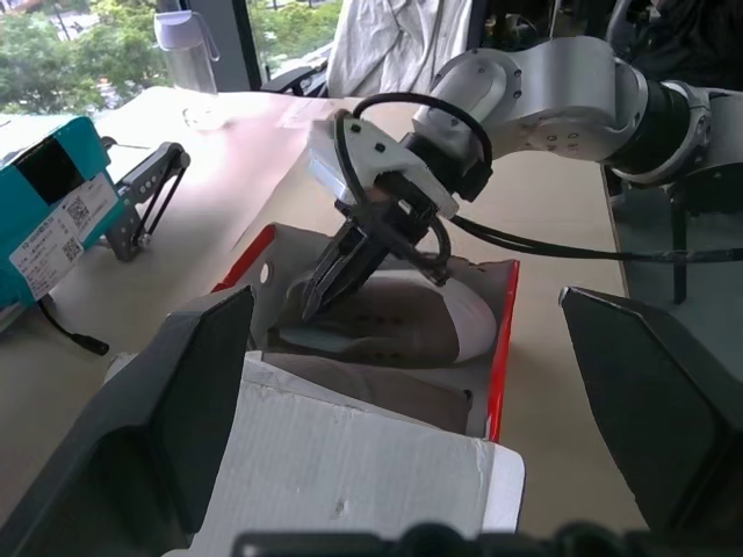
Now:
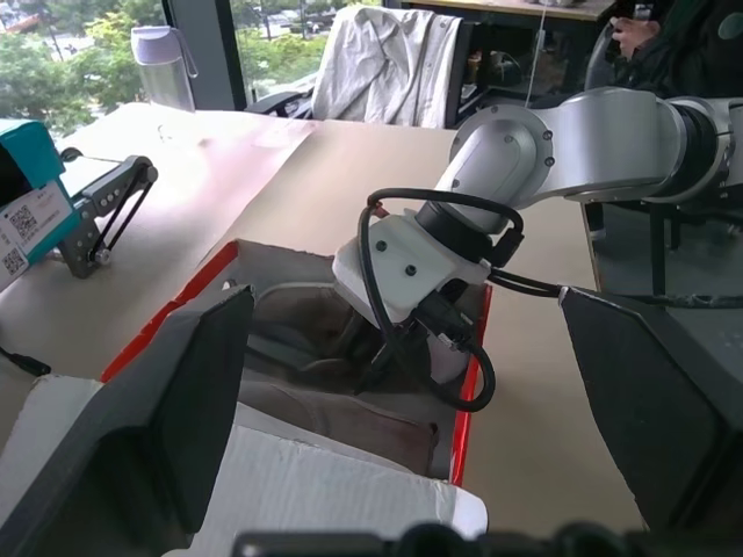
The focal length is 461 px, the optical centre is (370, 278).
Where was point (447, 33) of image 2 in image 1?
[462, 1]
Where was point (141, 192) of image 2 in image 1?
[175, 177]
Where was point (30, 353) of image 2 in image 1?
[89, 333]
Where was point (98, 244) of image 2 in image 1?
[139, 229]
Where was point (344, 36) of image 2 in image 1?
[357, 8]
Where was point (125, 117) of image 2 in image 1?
[151, 102]
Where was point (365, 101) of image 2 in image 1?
[379, 74]
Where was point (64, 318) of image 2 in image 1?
[115, 300]
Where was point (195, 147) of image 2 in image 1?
[220, 131]
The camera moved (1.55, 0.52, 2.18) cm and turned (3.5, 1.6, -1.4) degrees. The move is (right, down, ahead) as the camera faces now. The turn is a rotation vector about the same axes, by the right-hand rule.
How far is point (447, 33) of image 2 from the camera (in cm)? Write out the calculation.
Match in image 1: (462, 1)
Lens distortion: small
Without the rotation = (462, 1) rotated by (-3.5, -1.6, 1.4) degrees = (452, 41)
Disparity in y = 41 − 33 = 8 px, too small to triangulate
Depth by eye ≈ 101.6 cm
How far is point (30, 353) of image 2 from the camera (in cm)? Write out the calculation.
Match in image 1: (89, 333)
Lens distortion: small
Without the rotation = (89, 333) rotated by (-3.5, -1.6, 1.4) degrees = (67, 356)
Disparity in x = 67 − 30 = 37 px
Pixels from centre = 67 − 370 = -303 px
Depth = (focal length × move right − pixels from centre × move ahead) / disparity = (461 × 1.55 − (-303) × 2.18) / 37 = (714.55 − (-660.54)) / 37 = 1375.09 / 37 = 37.2 cm
